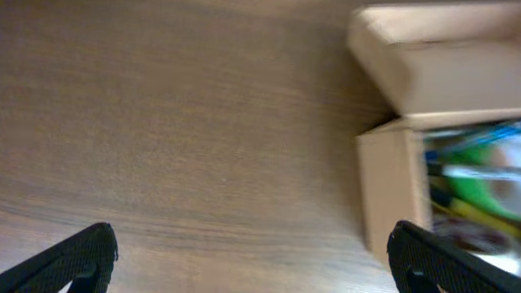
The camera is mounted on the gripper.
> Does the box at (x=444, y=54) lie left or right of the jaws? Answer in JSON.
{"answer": "right"}
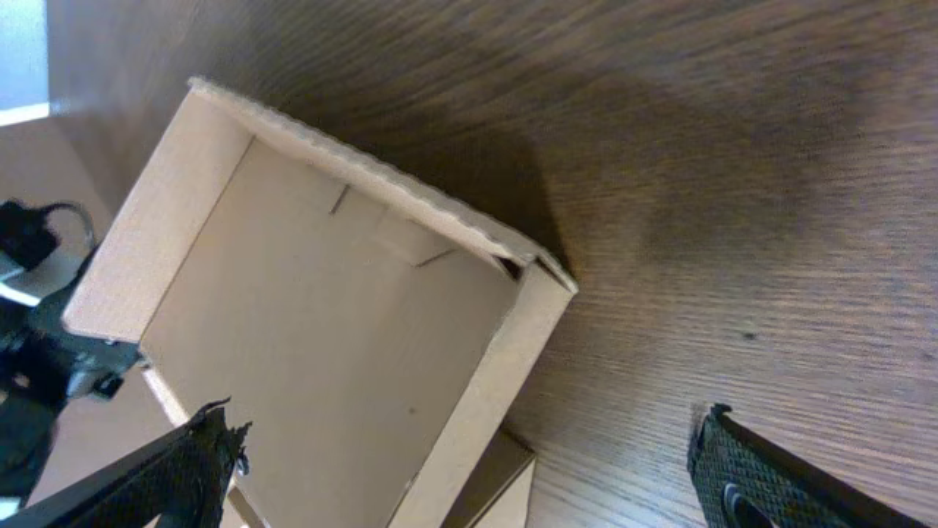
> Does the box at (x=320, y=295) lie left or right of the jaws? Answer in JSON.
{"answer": "left"}
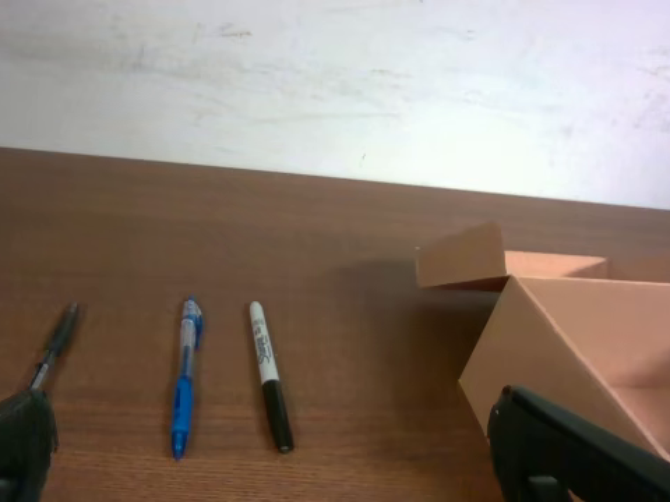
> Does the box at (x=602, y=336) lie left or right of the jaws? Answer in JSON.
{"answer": "right"}
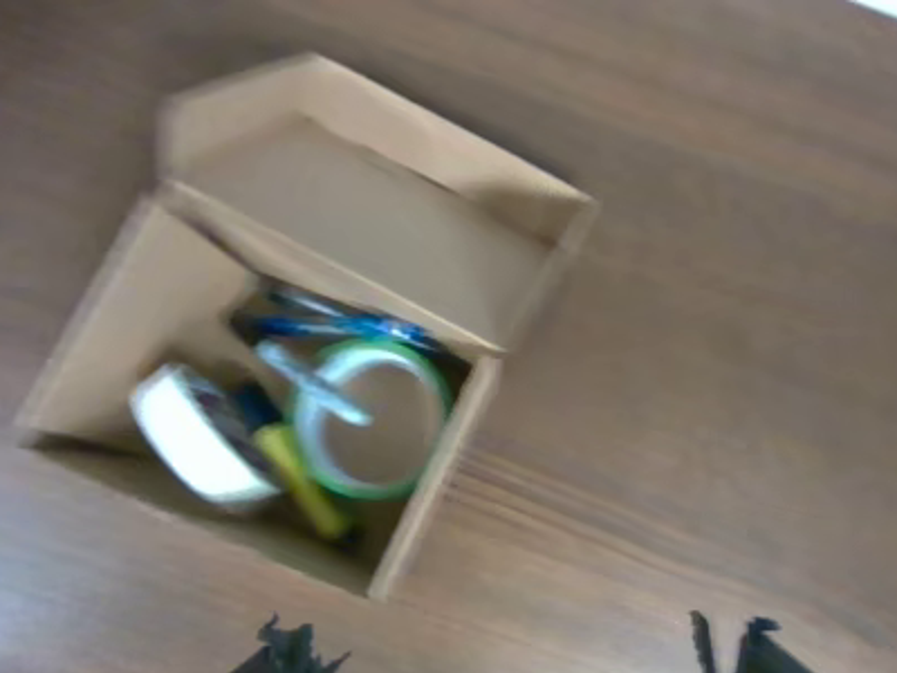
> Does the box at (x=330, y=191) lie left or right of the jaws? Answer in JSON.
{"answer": "left"}
